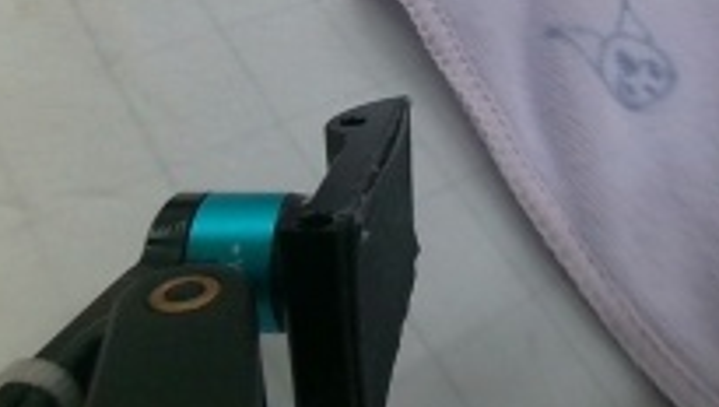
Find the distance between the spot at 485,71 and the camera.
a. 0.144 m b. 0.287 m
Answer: a.
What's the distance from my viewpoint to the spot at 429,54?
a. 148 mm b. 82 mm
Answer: a.
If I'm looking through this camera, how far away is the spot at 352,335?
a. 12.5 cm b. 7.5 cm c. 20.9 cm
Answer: b.
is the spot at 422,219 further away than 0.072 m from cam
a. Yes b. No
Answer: a.
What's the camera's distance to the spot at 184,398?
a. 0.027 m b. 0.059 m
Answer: b.
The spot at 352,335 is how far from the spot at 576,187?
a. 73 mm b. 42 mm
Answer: a.
